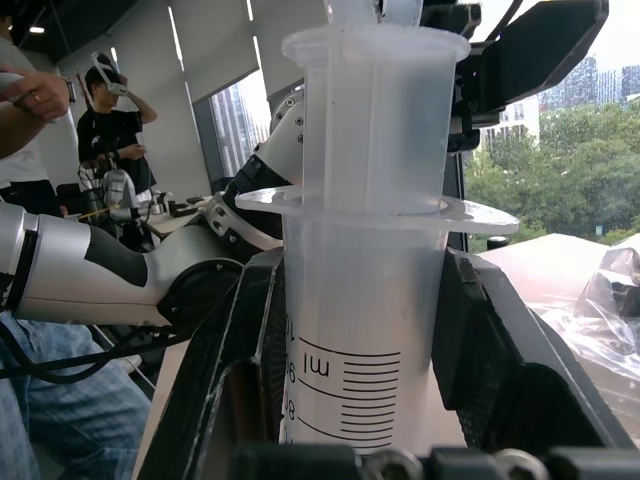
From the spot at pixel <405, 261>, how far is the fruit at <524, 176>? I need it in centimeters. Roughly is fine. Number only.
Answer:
can't see any fruit
At which pixel can you see the syringe, and how far away, in centimeters?
Answer:
<364, 299>, 8cm
How far do you reckon the spot at pixel <490, 317> is from the spot at pixel <342, 62>? I need it in centimeters. Roughly is fine. Number only.
Answer:
5
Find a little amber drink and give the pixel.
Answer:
not in this picture
